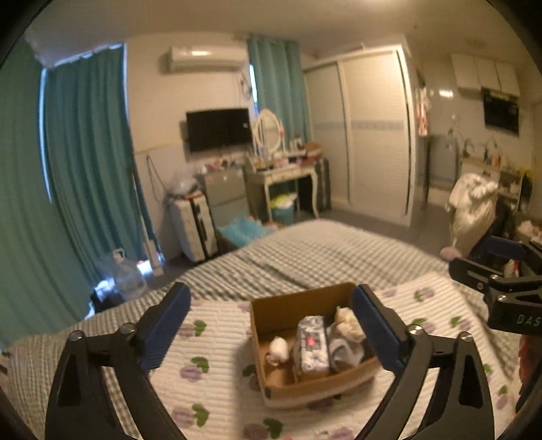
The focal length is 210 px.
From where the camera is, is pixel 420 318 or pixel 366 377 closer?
pixel 366 377

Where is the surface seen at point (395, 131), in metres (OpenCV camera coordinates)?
(1.352, -1.029, 1.756)

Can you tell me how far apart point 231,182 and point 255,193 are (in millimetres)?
370

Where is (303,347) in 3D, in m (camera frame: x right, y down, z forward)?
(0.055, 0.188, 0.288)

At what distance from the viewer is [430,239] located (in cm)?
170.7

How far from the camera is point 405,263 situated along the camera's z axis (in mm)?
539

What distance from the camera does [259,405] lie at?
0.862ft

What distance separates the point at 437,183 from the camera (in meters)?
2.380

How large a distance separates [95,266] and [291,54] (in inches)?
138.50

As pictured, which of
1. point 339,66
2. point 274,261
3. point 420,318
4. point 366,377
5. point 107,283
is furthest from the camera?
point 339,66

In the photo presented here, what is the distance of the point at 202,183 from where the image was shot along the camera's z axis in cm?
175.2

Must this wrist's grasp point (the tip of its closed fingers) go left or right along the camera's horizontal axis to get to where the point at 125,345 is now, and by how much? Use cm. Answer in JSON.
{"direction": "left", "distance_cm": 5.2}

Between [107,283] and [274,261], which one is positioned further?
[107,283]

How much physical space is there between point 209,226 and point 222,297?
1.391 metres

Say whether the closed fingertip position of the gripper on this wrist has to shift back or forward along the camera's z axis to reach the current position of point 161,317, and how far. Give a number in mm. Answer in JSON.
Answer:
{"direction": "back", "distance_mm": 55}

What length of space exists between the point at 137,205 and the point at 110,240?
18.05 inches

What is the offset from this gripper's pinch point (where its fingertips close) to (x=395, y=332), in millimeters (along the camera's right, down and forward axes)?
(50, 7, -66)

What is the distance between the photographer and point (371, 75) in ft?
5.396

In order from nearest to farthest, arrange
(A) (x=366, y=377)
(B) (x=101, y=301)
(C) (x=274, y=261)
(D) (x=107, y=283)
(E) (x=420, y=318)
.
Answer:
(A) (x=366, y=377) → (E) (x=420, y=318) → (C) (x=274, y=261) → (B) (x=101, y=301) → (D) (x=107, y=283)

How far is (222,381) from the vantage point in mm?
304

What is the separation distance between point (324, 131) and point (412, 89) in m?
1.346

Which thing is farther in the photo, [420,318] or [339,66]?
[339,66]

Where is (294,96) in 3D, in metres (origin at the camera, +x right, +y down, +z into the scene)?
(0.348, -1.771, 2.406)

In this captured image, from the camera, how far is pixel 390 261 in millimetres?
561

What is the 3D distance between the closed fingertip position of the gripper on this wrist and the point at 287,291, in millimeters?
418

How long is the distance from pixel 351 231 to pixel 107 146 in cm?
210.4

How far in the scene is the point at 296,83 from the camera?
2351mm
